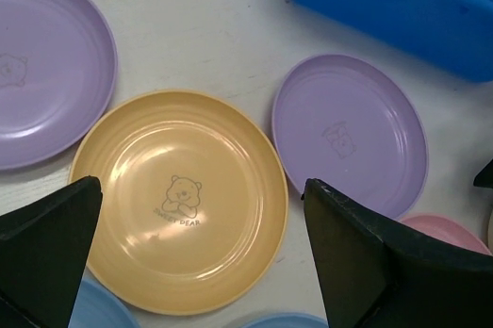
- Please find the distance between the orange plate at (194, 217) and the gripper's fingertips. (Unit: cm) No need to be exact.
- 20cm
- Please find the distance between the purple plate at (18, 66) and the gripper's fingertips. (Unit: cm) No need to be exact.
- 27cm
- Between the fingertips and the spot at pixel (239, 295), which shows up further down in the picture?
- the spot at pixel (239, 295)
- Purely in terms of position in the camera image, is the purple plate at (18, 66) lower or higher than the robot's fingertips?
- higher
